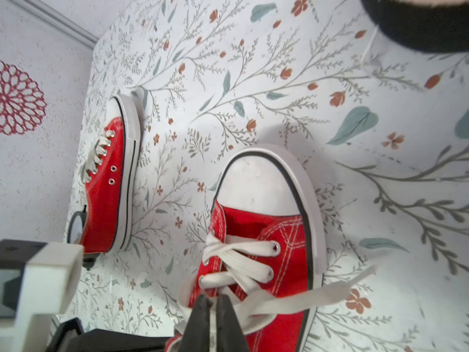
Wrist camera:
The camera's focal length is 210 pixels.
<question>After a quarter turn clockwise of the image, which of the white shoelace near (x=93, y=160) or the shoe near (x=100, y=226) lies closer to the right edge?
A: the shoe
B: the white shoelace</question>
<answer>B</answer>
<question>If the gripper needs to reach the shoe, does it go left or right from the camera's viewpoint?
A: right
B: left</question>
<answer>B</answer>
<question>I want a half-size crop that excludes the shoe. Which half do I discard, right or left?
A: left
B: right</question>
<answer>A</answer>
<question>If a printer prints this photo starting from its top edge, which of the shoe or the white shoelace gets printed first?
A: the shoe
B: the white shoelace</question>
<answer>B</answer>
